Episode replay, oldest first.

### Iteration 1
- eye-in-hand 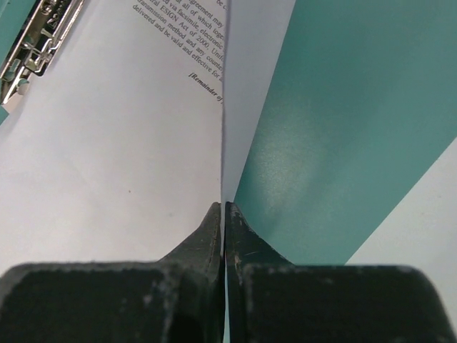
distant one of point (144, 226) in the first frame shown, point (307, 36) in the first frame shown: point (144, 226) in the first frame shown

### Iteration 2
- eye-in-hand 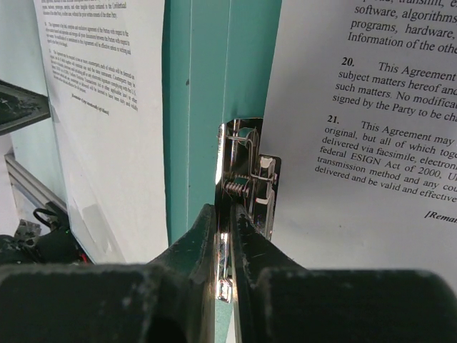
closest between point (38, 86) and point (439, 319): point (439, 319)
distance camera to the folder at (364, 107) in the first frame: 6.9 inches
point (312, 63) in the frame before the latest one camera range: 6.7 inches
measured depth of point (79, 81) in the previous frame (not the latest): 7.0 inches
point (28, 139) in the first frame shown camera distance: 7.4 inches
